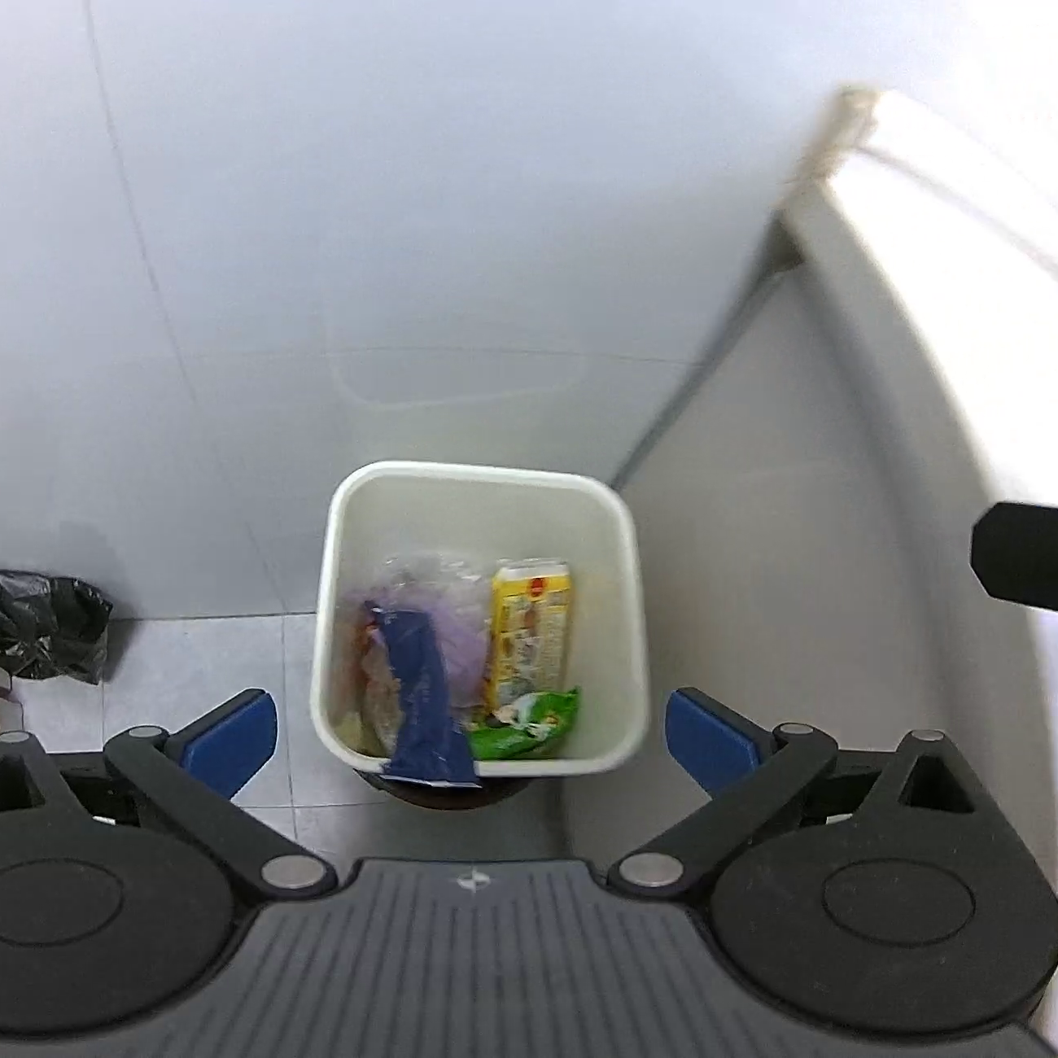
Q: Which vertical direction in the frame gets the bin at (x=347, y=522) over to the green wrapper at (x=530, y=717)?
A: Down.
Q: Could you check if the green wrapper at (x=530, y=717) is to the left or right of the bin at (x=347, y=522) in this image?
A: Right.
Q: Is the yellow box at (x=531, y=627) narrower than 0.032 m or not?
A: No.
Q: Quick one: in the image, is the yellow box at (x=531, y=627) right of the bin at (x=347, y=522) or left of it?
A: Right.
